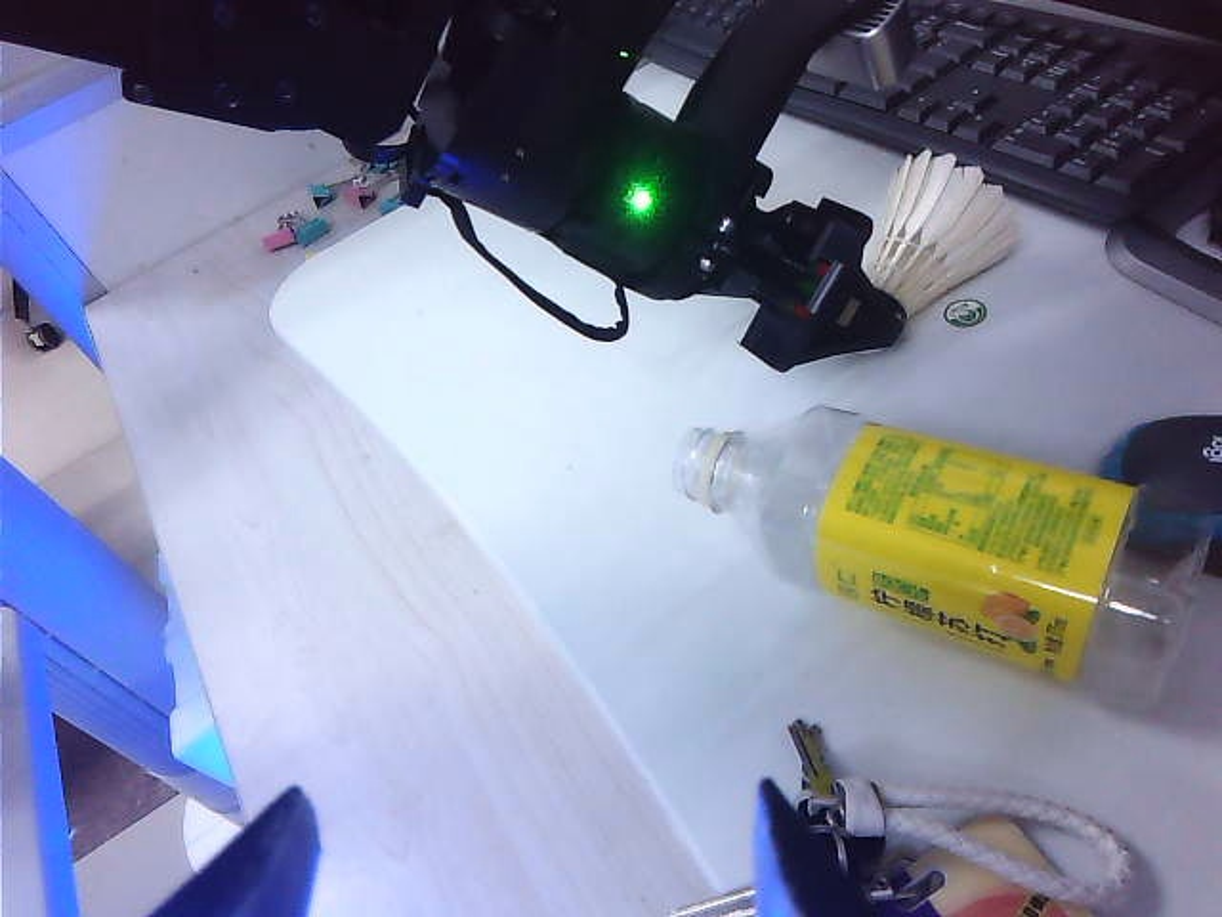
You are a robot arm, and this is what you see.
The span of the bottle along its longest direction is 18 centimetres.
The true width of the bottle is 6 centimetres.
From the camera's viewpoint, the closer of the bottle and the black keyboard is the bottle.
